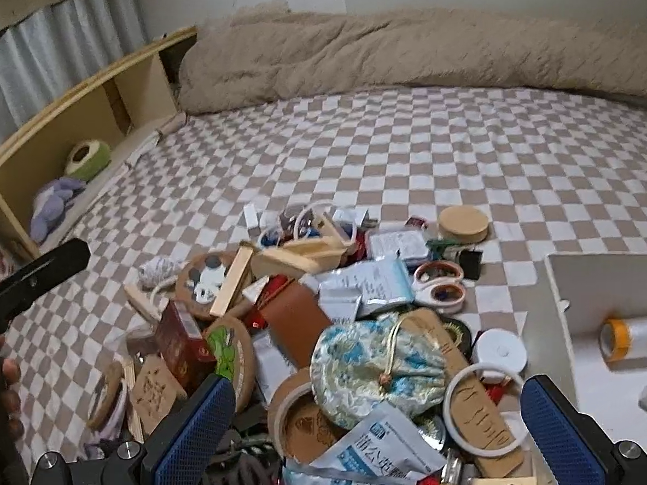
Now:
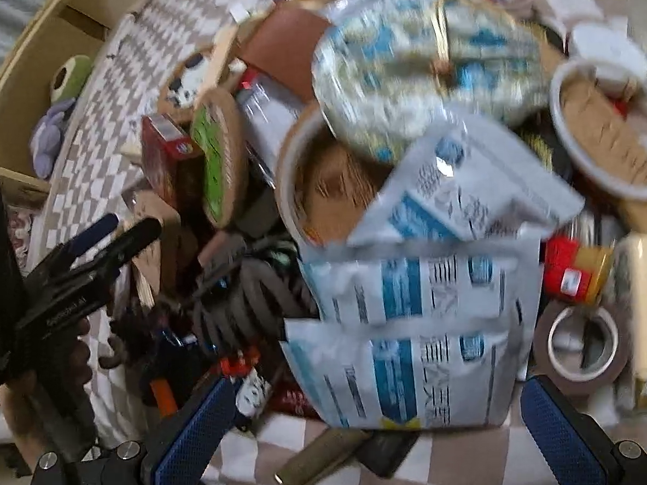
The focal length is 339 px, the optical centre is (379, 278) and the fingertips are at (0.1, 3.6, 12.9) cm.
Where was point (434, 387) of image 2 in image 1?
out of view
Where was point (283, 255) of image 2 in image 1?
[260, 449]
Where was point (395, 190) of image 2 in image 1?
[344, 444]
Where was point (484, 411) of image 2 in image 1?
out of view
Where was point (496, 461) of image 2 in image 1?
out of view
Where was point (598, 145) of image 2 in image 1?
[469, 423]
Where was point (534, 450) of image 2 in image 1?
out of view
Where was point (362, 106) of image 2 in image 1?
[336, 393]
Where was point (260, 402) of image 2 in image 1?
out of view
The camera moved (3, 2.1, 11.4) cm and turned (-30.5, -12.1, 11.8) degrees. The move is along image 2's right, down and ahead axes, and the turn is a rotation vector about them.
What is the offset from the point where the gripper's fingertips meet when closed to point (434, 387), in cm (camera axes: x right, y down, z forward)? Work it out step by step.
Same point in image 1: out of view, so can't triangulate
Depth by eye ≈ 12.1 cm
Right of the camera ≈ 2.1 cm
Down from the camera ≈ 4.1 cm
Offset = (right, down, depth) − fingertips = (2.1, 4.1, 12.1) − (0.1, 3.6, 12.9) = (2.0, 0.5, -0.8) cm
Is that point where the fingertips would close? yes
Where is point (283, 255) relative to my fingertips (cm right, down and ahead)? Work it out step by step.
Same point in image 1: (260, 449)
Lens distortion: too large to triangulate
Depth by eye ≈ 16.1 cm
Right of the camera = (x − centre x) × depth ÷ focal length = (283 − 379) × 16.1 ÷ 339 = -4.6 cm
Down from the camera = (y − centre y) × depth ÷ focal length = (255 − 278) × 16.1 ÷ 339 = -1.1 cm
Offset = (right, down, depth) − fingertips = (-4.6, -1.1, 16.1) − (0.1, 3.6, 12.9) = (-4.7, -4.7, 3.2) cm
Is that point where the fingertips would close? no
